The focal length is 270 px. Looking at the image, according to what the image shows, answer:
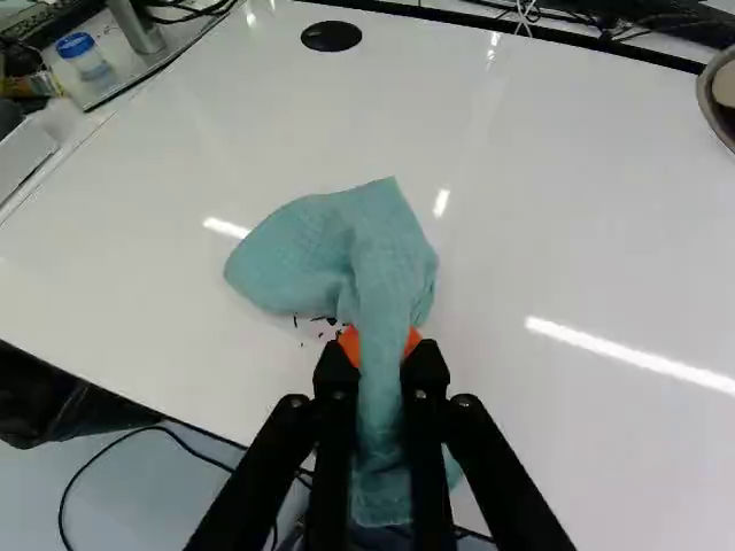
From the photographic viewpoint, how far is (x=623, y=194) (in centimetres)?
26.8

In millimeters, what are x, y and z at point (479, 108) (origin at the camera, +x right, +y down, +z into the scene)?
(121, -213, 324)

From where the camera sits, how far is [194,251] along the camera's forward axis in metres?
0.239

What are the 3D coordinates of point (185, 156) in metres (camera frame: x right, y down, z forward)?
(-0.207, -0.140, 0.290)

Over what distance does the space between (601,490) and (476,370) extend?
0.330 feet

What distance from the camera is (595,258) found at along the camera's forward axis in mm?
237

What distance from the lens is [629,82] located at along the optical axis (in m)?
0.352

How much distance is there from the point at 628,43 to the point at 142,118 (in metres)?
0.677

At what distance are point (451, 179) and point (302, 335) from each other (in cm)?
20.8

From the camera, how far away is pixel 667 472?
0.169m

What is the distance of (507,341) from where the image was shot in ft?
0.677

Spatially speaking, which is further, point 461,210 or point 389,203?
point 461,210

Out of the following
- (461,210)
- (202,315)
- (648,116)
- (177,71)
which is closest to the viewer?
(202,315)

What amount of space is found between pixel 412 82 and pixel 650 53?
14.56 inches

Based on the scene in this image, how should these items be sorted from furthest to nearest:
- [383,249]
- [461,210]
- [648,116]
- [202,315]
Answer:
[648,116], [461,210], [202,315], [383,249]

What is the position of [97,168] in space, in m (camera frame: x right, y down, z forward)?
(-0.301, -0.127, 0.284)

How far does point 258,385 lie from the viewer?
193mm

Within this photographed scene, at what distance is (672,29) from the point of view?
0.390 metres

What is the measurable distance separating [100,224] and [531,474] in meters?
0.407

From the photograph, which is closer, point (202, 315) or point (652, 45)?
point (202, 315)

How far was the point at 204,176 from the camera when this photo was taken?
0.278m

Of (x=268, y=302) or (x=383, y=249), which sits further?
(x=268, y=302)

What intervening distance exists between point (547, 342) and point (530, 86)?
333 millimetres
